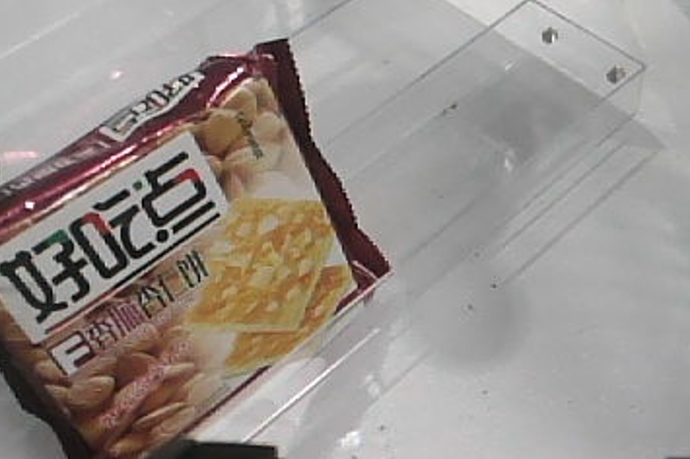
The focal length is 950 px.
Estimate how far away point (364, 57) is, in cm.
52.0
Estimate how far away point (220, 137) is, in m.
0.327
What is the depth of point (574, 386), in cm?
40.1
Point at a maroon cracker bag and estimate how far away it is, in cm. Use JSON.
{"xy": [144, 271], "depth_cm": 32.4}
